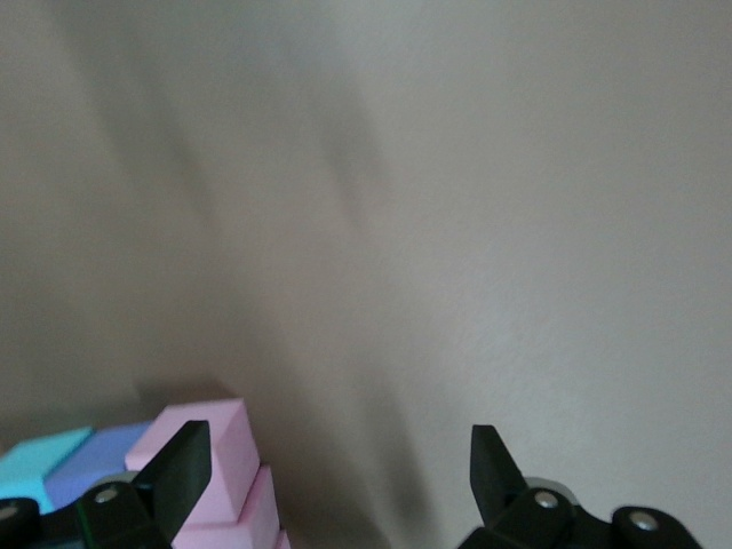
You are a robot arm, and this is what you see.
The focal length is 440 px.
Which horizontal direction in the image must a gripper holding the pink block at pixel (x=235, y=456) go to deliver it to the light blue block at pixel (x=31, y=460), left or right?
Left

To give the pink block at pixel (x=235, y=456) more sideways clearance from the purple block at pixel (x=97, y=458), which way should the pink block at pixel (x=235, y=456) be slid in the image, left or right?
Right

